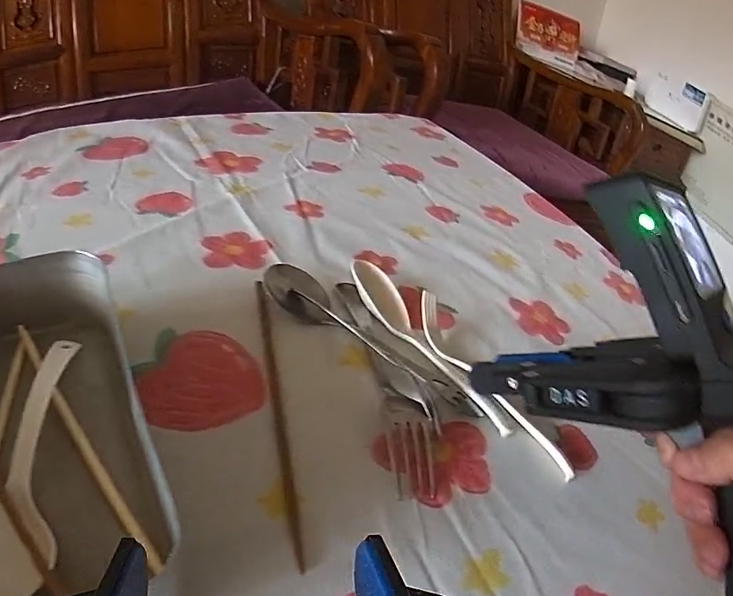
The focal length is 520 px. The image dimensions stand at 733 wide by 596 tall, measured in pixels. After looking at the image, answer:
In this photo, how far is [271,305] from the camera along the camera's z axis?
1.118 ft

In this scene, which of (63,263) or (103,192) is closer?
(63,263)

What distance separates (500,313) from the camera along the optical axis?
397 mm

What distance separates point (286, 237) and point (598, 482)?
29.0 cm

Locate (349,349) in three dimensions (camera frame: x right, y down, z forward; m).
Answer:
(-0.010, 0.032, 0.321)

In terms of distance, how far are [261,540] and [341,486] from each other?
0.162 ft

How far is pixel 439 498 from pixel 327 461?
6.0cm

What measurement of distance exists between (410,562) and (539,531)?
0.258 feet

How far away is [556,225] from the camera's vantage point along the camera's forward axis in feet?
1.926

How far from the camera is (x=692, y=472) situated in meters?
0.191

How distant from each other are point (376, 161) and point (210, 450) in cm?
44.4

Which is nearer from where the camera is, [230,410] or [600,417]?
[600,417]

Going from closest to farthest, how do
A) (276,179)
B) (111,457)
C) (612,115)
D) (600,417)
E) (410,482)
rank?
(600,417) < (111,457) < (410,482) < (276,179) < (612,115)

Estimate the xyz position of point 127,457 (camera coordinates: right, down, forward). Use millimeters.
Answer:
(-114, 74, 222)

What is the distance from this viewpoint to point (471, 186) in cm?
60.9

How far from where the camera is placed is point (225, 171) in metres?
0.507

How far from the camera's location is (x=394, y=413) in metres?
0.275

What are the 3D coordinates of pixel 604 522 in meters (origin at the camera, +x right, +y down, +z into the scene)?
(0.143, 0.117, 0.259)

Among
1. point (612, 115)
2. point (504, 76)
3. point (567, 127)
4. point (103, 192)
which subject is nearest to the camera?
point (103, 192)

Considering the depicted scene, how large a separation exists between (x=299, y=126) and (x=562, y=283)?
0.388 meters

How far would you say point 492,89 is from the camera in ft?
5.170

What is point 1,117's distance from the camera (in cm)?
92.0
